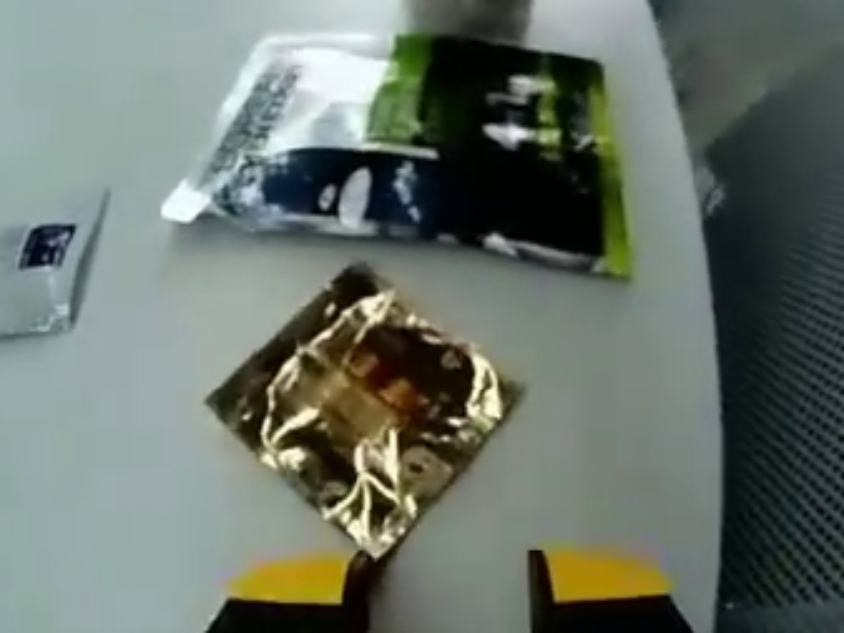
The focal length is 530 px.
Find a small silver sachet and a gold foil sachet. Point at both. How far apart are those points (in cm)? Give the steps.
Small silver sachet: pixel (33, 262), depth ≈ 15.8 cm
Gold foil sachet: pixel (362, 400), depth ≈ 14.2 cm
Gap across the image ≈ 13.7 cm
Depth gap = 15.8 − 14.2 = 1.6 cm
Distance = √(gap across the image² + depth gap²) = √(13.7² + 1.6²) = 13.8 cm
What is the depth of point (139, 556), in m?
0.118
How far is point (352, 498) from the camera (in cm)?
13.0
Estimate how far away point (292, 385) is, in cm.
14.3
